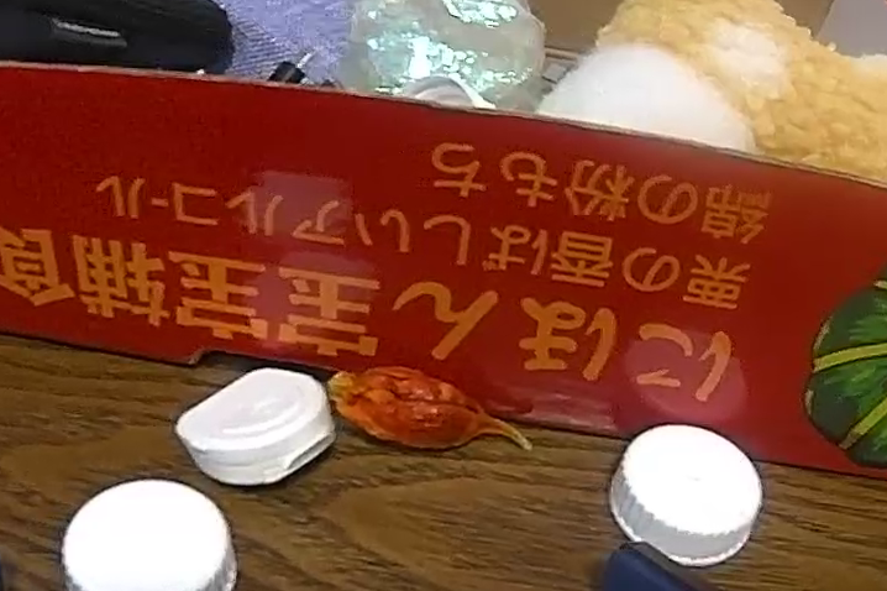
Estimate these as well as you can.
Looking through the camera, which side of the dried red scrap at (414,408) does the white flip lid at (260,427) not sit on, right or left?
right
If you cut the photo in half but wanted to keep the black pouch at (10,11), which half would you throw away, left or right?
right
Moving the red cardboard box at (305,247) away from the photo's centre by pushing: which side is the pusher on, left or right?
right
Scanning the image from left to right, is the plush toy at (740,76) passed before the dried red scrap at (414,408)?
no
